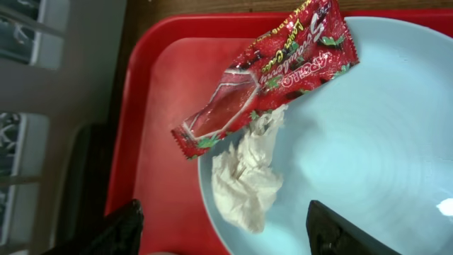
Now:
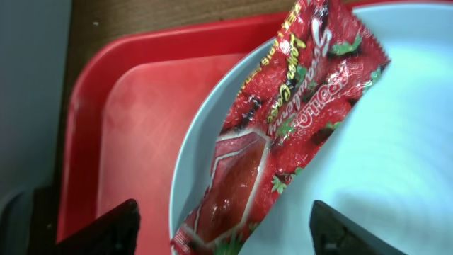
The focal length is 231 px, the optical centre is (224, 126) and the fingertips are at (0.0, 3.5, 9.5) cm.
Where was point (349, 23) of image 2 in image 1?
[339, 24]
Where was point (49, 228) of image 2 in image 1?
[102, 157]
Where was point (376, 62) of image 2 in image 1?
[348, 59]
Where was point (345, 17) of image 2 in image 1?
[337, 19]
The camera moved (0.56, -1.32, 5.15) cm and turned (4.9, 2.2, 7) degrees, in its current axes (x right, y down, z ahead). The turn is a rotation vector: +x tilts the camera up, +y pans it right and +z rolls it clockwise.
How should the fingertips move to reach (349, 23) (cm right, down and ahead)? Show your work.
Match in image 1: (339, 24)
Lens distortion: small
Without the rotation = (339, 24) rotated by (-4.9, -2.2, -7) degrees = (313, 36)
Shift in x = 313 − 349 = -36 px
Pixels from centre = 313 − 224 = 89 px
Depth = (focal length × move right − pixels from centre × move ahead) / shift = (231 × 0.56 − 89 × 5.15) / (-36) = (129.36 − 458.35) / (-36) = -328.99 / (-36) = 9.1 cm
Right of the camera = (x − centre x) × depth / focal length = (349 − 224) × 9.1 / 231 = 4.9 cm
Down from the camera = (y − centre y) × depth / focal length = (23 − 126) × 9.1 / 231 = -4.1 cm
Offset = (right, down, depth) − fingertips = (4.9, -4.1, 9.1) − (0.0, 3.5, 9.5) = (4.9, -7.6, -0.4) cm
Between the fingers? no
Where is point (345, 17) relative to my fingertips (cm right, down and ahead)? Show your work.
Match in image 1: (337, 19)
Lens distortion: small
Without the rotation = (337, 19) rotated by (-4.9, -2.2, -7) degrees = (310, 32)
Shift in x = 310 − 345 = -35 px
Pixels from centre = 310 − 224 = 86 px
Depth = (focal length × move right − pixels from centre × move ahead) / shift = (231 × 0.56 − 86 × 5.15) / (-35) = (129.36 − 442.9) / (-35) = -313.54 / (-35) = 9.0 cm
Right of the camera = (x − centre x) × depth / focal length = (345 − 224) × 9.0 / 231 = 4.7 cm
Down from the camera = (y − centre y) × depth / focal length = (17 − 126) × 9.0 / 231 = -4.2 cm
Offset = (right, down, depth) − fingertips = (4.7, -4.2, 9.0) − (0.0, 3.5, 9.5) = (4.7, -7.7, -0.5) cm
Between the fingers? no
